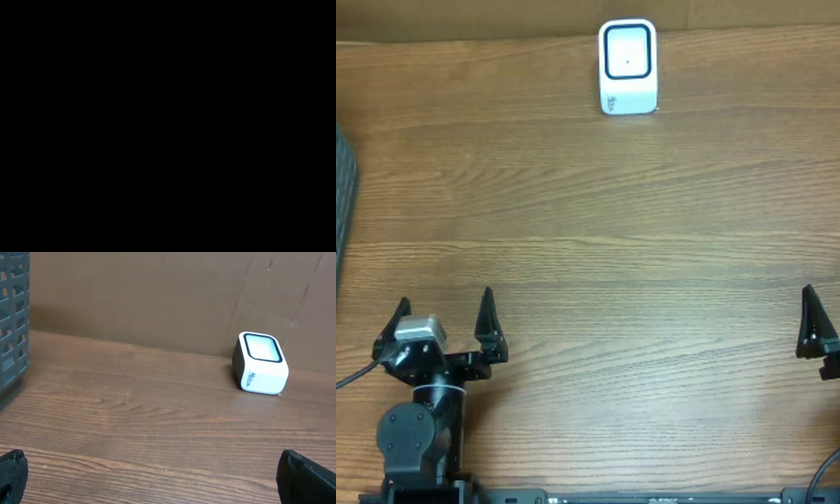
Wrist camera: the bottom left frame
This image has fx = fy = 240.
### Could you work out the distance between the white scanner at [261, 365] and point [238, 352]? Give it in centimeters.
Approx. 7.1 cm.

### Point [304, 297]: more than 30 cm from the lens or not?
Yes.

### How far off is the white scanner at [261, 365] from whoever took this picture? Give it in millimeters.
Approx. 485 mm.

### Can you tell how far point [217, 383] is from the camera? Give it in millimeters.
Approx. 516 mm.

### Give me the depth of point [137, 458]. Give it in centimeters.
Approx. 30.5 cm.

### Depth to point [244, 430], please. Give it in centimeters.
Approx. 39.4 cm.

